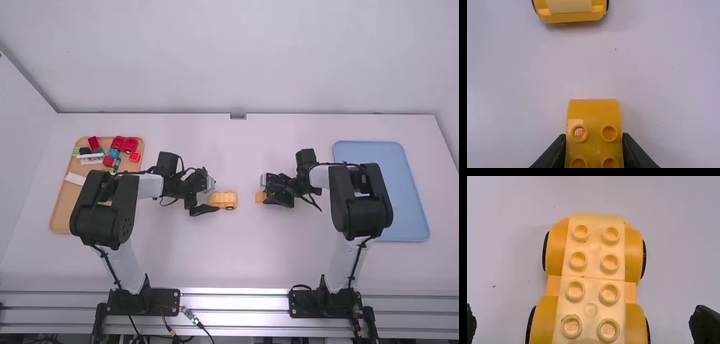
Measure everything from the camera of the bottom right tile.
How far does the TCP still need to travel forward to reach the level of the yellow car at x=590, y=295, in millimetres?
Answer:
About 13 millimetres, forward only.
